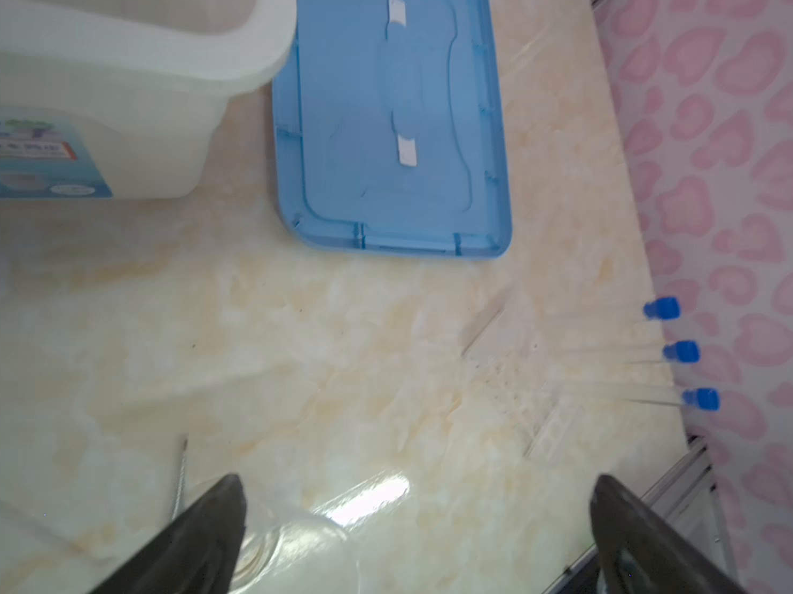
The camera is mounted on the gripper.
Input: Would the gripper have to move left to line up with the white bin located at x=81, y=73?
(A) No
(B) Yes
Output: (B)
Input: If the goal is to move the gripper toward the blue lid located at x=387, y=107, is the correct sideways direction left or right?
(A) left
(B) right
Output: (A)
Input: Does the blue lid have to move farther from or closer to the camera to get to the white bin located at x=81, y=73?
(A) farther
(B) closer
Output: (B)
